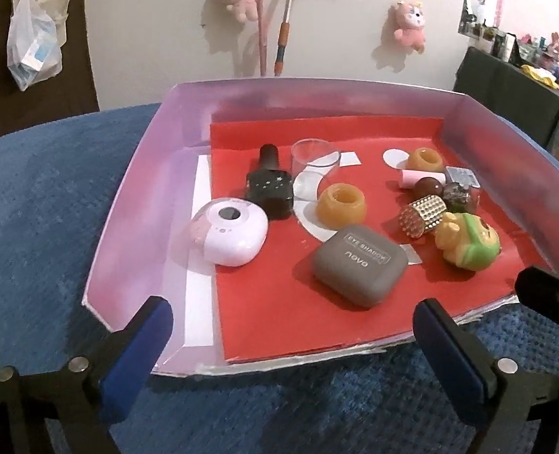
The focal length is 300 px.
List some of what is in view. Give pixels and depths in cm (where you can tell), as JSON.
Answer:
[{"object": "studded gold cylinder", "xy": [423, 216], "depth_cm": 19.2}, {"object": "clear cup", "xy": [313, 155]}, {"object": "pink-walled tray", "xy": [136, 216], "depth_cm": 14.8}, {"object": "green bear toy", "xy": [470, 240], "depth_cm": 16.3}, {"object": "black bottle", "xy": [269, 192], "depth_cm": 20.6}, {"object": "grey eye-shadow case", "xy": [359, 265], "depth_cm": 16.3}]

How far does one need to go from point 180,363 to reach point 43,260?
139 mm

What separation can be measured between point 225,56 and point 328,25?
463 millimetres

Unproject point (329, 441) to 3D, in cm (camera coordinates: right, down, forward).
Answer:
(2.2, 9.9, 11.3)

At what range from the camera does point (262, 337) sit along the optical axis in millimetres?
150

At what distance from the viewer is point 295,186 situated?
240 mm

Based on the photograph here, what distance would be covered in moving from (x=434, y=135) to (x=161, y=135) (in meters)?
0.285

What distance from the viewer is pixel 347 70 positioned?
4.047ft

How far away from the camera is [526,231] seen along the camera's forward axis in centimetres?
21.3

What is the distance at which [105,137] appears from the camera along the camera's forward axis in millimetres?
305

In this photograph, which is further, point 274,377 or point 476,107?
point 476,107

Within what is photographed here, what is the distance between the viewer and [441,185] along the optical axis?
0.220 metres

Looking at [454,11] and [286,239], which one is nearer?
[286,239]

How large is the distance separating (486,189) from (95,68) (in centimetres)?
147.3

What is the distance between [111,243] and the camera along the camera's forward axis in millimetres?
112

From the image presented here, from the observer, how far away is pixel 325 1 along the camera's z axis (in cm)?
99.2

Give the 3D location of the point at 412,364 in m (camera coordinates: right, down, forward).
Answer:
(0.071, 0.075, 0.139)

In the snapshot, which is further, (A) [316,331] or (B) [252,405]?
(A) [316,331]
